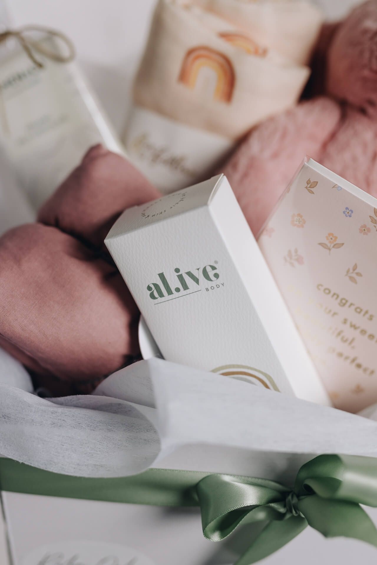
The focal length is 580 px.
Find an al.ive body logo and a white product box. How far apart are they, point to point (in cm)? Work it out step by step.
Al.ive body logo: at (185, 283), depth ≈ 27.3 cm
White product box: at (210, 290), depth ≈ 27.3 cm
Gap in the image plane ≈ 1.3 cm
Depth gap = 27.3 − 27.3 = 0.0 cm
Total distance = √(gap in the image plane² + depth gap²) = √(1.3² + 0.0²) = 1.3 cm
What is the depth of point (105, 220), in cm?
31.3
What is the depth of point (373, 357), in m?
0.296
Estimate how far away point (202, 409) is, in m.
0.240
